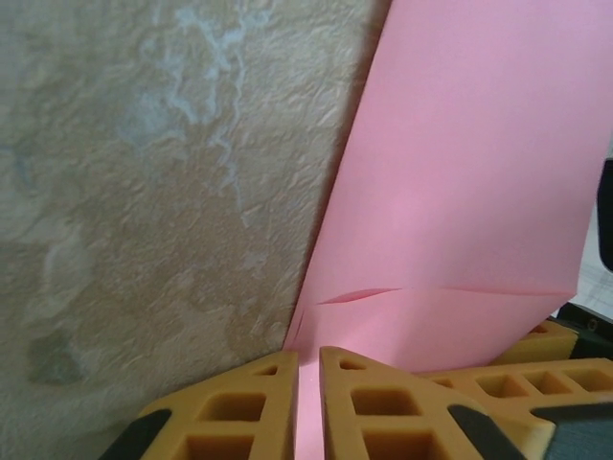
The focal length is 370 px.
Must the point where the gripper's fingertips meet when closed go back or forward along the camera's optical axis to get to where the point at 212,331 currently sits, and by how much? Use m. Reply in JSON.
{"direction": "back", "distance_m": 0.020}

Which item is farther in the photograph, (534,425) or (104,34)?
(534,425)

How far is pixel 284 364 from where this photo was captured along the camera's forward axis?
81 mm

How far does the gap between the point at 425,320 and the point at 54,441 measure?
0.350ft

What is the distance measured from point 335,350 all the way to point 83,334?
0.173 ft

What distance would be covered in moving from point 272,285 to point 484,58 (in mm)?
77

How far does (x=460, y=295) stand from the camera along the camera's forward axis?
0.136 m

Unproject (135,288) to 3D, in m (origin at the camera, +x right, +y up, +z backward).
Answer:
(-0.027, -0.010, -0.060)

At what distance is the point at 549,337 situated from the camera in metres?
0.122

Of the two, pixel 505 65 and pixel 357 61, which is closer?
pixel 357 61

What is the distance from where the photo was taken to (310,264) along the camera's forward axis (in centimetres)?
8.4

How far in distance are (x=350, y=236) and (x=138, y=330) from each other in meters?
0.049

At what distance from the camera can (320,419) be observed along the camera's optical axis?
4.39 inches

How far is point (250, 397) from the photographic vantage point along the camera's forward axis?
7.1cm

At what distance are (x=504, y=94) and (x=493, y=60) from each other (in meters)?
0.012

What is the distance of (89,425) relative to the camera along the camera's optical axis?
6.5cm

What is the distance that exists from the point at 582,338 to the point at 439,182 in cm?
7.7

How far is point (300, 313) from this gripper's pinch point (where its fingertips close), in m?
0.015

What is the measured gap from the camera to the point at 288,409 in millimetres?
64

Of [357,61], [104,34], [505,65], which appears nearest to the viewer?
[104,34]

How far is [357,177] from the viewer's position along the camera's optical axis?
0.082 metres

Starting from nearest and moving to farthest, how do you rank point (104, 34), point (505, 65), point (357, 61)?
point (104, 34) < point (357, 61) < point (505, 65)

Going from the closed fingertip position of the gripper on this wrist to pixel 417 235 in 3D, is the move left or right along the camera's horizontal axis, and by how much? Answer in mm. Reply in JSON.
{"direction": "right", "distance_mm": 32}

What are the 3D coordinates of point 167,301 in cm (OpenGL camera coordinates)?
(-2.4, -1.3, -6.5)

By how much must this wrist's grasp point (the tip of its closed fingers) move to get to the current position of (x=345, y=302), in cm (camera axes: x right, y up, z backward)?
(1.0, 1.5, -0.3)

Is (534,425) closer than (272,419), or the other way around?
(272,419)

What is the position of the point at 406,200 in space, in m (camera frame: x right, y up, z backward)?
(0.027, 0.007, -0.097)
